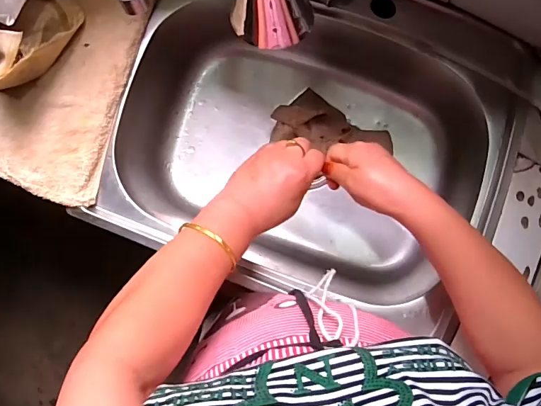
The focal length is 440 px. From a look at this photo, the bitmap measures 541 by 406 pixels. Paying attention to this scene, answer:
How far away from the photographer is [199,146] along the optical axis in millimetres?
693

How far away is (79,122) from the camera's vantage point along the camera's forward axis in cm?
53.1

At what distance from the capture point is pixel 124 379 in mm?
291

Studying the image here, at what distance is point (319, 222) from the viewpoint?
0.686 metres

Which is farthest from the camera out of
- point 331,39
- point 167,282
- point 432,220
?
point 331,39

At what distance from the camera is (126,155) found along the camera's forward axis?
56.7 cm

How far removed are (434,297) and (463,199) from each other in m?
0.142

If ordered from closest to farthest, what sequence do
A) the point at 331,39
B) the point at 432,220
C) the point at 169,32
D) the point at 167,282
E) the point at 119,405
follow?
the point at 119,405 → the point at 167,282 → the point at 432,220 → the point at 169,32 → the point at 331,39

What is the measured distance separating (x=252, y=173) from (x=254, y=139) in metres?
0.249

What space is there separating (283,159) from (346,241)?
0.262 metres

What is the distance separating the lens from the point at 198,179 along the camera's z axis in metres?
0.691

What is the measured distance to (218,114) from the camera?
689mm

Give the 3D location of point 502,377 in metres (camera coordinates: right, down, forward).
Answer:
(0.226, 0.147, 0.343)

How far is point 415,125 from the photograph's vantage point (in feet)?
2.115

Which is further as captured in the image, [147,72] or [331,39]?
[331,39]

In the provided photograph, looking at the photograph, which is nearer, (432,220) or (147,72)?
(432,220)

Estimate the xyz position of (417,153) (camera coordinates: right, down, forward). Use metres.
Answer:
(0.233, -0.081, 0.658)

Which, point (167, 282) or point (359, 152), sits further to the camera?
point (359, 152)

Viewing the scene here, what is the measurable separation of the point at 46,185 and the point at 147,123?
0.548 ft

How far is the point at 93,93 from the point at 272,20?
34.4cm

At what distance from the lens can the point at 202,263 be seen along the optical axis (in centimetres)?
38.2

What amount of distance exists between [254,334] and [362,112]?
16.66 inches

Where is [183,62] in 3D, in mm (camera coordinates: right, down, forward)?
(-122, -212, 623)
